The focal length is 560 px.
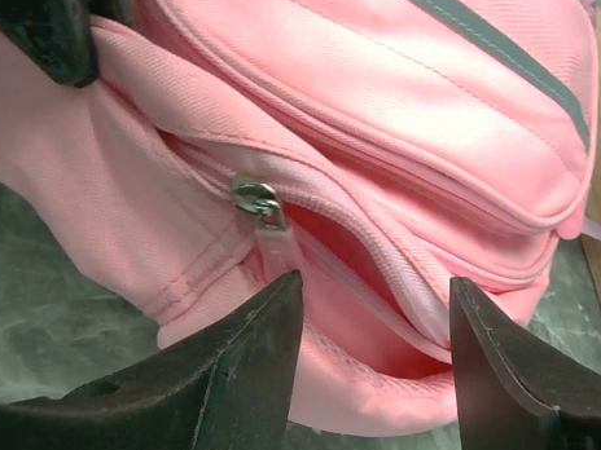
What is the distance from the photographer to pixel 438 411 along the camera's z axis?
0.604ft

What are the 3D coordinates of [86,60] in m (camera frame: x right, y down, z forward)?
(-0.050, -0.040, 0.144)

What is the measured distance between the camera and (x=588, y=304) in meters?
0.396

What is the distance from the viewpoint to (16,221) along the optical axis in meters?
0.255

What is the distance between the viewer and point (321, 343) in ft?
0.534

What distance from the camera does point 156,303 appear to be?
0.543ft

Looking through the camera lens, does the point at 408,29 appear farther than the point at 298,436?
No

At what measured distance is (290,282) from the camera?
0.145 meters

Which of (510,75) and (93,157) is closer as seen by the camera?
(93,157)

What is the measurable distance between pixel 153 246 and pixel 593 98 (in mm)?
204

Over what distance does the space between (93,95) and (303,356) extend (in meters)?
0.088

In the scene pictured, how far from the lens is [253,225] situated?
5.69 inches

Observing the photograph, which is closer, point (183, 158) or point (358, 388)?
point (183, 158)

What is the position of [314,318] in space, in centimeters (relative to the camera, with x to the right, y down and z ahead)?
(0.4, 2.7, 16.4)

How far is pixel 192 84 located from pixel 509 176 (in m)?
0.120

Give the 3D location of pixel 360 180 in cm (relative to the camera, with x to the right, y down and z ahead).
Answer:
(2.0, -1.5, 18.3)

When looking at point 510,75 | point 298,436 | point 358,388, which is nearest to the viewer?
point 358,388

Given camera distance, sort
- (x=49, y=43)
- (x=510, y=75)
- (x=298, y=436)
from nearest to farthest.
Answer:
(x=49, y=43) < (x=510, y=75) < (x=298, y=436)

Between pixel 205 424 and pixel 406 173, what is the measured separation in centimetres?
12.0

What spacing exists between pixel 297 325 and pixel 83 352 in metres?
0.139

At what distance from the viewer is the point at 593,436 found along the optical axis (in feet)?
0.140

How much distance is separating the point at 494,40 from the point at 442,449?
0.749 feet

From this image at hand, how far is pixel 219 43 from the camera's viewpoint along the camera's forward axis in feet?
0.504
